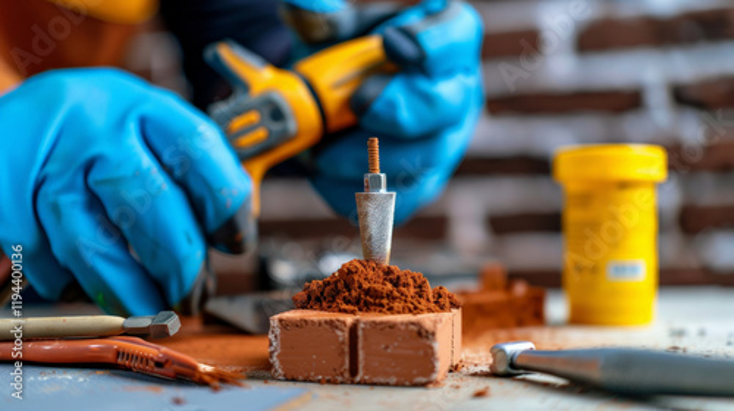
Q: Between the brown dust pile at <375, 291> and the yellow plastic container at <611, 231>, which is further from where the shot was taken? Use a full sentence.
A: In this photo, of the yellow plastic container at <611, 231> and the brown dust pile at <375, 291>, the more distant one is the yellow plastic container.
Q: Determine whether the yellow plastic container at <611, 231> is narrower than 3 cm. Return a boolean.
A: False
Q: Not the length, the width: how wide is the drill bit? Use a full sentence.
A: The real width of the drill bit is roughly 1.8 cm.
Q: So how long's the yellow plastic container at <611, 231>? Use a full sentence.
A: The overall length of the yellow plastic container at <611, 231> works out to 11.2 cm.
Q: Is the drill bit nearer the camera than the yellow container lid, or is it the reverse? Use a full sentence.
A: Comparing how far the drill bit and the yellow container lid are from the camera, the nearer is the drill bit.
